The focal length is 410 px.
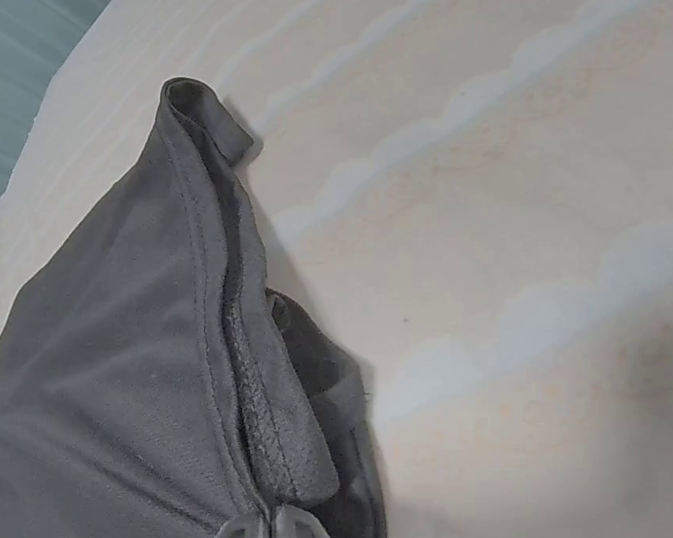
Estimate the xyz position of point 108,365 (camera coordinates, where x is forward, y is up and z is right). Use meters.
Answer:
(0.158, -0.042, -0.099)

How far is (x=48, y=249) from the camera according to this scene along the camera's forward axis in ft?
1.094

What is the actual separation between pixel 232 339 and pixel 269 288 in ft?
0.075

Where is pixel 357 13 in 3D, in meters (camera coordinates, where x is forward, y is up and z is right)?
(0.189, 0.126, 0.014)

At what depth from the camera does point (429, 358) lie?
10.6cm

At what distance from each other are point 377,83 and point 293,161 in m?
0.046

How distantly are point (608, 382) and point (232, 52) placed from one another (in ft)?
0.887

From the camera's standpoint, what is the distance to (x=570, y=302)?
9.3cm

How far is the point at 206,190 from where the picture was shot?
0.154m

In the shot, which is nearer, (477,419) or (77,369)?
(477,419)

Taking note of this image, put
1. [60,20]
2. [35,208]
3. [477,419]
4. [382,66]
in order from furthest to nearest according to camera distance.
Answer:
[60,20]
[35,208]
[382,66]
[477,419]

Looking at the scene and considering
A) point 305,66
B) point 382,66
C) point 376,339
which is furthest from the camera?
point 305,66

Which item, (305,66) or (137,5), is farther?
(137,5)

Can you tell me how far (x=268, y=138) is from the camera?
18.6 centimetres

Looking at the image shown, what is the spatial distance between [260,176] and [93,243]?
0.116 m

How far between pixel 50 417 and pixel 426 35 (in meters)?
0.247

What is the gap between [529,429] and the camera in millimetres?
87

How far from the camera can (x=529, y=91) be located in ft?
0.396

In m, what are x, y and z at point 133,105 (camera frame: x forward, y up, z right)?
(0.340, 0.157, -0.183)

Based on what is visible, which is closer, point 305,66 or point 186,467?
point 186,467

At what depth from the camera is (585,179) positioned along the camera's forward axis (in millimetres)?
102

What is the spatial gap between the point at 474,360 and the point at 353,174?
7.8cm

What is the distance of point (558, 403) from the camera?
8.6 centimetres
